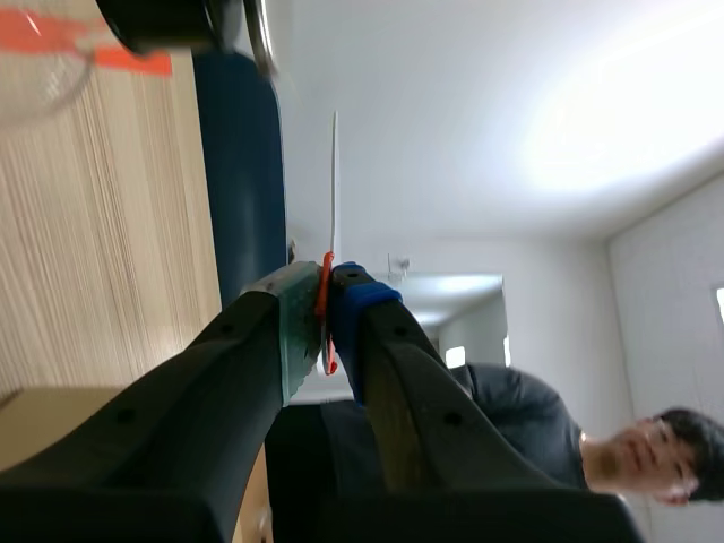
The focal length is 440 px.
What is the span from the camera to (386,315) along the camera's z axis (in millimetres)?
99

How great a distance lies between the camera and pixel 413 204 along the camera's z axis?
225.0cm

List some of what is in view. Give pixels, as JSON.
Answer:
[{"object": "person", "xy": [566, 436]}, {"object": "white round paddle", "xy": [335, 187]}]

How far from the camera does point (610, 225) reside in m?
2.511

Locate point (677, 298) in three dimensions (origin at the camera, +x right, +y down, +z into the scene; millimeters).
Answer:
(1523, 144, 2162)

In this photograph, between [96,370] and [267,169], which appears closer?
[96,370]

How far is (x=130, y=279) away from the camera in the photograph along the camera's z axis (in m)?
0.332

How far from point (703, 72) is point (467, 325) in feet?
6.816

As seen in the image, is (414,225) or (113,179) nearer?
(113,179)

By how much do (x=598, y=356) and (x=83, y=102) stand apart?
111.17 inches

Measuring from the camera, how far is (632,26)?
44.76 inches

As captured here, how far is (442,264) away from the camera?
2729 mm

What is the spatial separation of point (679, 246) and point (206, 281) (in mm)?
2370

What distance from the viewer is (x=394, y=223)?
8.248 ft

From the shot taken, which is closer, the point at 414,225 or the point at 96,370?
the point at 96,370

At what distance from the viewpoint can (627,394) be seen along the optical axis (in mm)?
2514

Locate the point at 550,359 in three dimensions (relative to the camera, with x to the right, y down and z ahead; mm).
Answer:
(1062, 528, 2581)

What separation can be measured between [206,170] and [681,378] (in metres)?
2.439
